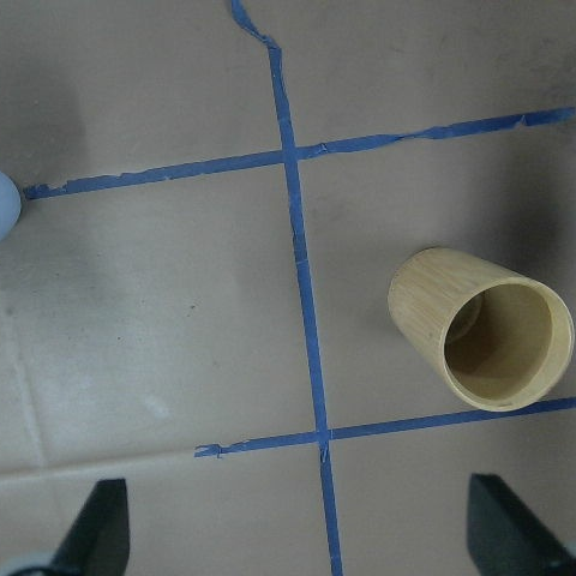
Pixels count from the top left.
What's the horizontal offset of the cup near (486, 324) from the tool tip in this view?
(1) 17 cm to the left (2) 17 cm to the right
(2) 17 cm to the right
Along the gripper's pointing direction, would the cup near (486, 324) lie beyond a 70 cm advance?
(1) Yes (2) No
(2) No
